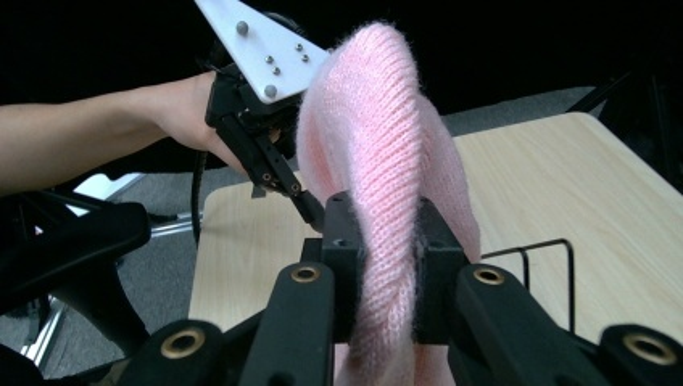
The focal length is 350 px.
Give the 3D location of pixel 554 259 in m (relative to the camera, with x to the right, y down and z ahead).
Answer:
(0.234, 0.073, 0.381)

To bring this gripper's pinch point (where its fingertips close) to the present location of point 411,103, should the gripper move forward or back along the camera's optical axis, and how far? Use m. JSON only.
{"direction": "back", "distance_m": 0.030}

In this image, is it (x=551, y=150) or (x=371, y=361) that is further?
(x=551, y=150)

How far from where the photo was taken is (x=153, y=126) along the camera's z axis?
0.980ft

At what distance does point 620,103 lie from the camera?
1.309m

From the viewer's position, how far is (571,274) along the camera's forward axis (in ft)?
1.179

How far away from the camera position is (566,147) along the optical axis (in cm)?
48.7

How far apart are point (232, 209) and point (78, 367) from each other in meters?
1.044

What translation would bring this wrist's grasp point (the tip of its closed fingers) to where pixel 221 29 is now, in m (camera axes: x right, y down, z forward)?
(-0.072, -0.093, 0.073)

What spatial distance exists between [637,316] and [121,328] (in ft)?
2.254

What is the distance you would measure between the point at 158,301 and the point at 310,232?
38.11 inches

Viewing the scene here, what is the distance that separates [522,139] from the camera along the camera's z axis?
0.509 metres

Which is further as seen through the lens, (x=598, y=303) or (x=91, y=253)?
(x=91, y=253)

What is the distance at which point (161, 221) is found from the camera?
133.4 centimetres

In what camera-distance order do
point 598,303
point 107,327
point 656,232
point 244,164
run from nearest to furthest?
point 244,164, point 598,303, point 656,232, point 107,327

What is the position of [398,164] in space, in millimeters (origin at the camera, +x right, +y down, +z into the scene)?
(14, -7, 82)

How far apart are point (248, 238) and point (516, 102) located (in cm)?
146.5

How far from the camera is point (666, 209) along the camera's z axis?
399mm

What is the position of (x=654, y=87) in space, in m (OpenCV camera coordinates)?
(1.087, -0.365, 1.206)

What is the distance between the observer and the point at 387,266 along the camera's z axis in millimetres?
79

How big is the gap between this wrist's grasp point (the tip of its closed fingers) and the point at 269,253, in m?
0.350

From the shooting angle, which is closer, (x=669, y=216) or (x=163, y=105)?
(x=163, y=105)

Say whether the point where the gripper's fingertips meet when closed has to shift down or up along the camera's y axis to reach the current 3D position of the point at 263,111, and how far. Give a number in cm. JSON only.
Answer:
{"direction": "up", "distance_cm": 5.8}

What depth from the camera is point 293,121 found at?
25.9 centimetres

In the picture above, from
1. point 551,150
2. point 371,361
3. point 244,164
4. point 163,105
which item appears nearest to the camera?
point 371,361

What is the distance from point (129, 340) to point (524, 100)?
1.636 metres

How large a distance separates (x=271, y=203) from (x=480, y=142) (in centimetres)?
32.0
